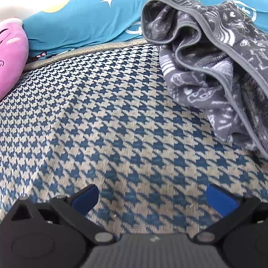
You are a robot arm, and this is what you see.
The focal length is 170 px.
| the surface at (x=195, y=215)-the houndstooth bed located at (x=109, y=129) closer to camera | the surface at (x=195, y=215) |
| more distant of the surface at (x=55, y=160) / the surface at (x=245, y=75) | the surface at (x=55, y=160) |
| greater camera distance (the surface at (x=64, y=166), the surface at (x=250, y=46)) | the surface at (x=64, y=166) |
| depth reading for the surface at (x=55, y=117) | 0.28m |
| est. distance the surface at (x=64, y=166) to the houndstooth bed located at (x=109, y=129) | 0.08m |
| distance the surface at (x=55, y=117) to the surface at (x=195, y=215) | 0.26m |
